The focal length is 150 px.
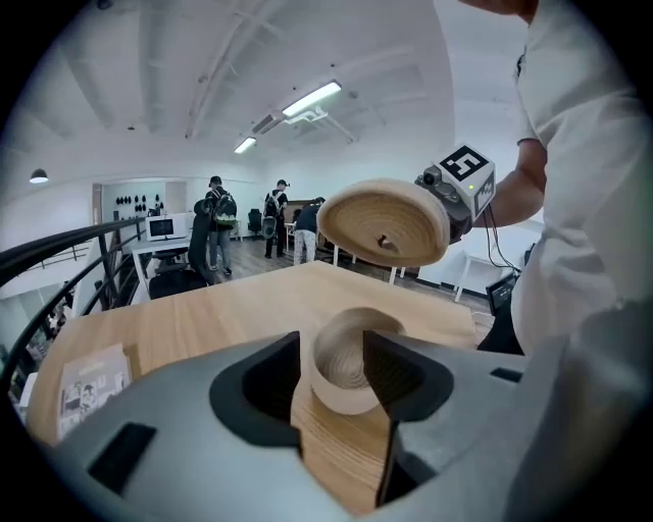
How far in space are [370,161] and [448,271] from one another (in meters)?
2.568

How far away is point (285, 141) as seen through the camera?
3.697 meters

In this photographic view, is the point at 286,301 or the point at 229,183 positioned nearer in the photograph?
the point at 286,301

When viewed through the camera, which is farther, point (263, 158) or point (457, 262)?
point (263, 158)

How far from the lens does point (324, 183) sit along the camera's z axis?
3.595m

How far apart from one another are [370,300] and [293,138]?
4.693 meters

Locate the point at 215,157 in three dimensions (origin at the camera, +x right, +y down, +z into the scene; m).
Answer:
(-3.625, -3.211, 3.784)

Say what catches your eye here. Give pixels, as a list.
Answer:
- black railing (63, 242)
- open woven box (352, 356)

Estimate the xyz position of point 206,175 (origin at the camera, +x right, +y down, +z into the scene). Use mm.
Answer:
(-3903, -2608, 3833)

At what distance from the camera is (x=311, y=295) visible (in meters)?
0.534

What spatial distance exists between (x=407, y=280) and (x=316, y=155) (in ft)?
11.966

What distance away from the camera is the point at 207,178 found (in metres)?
3.891

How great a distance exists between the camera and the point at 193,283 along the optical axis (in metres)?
1.050

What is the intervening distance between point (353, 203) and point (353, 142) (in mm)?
3742

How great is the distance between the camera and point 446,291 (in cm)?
226.4

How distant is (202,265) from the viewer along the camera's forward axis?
3.630 feet

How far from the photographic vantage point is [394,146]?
2.433m

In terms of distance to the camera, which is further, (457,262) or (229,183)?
(229,183)
